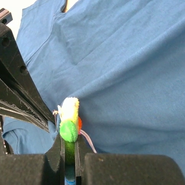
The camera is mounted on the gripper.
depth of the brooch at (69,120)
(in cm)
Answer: 12 cm
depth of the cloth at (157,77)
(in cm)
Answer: 20 cm
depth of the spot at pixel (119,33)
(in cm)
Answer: 24 cm
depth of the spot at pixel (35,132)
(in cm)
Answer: 29 cm
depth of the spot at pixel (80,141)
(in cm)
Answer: 12 cm
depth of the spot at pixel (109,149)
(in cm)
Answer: 21 cm
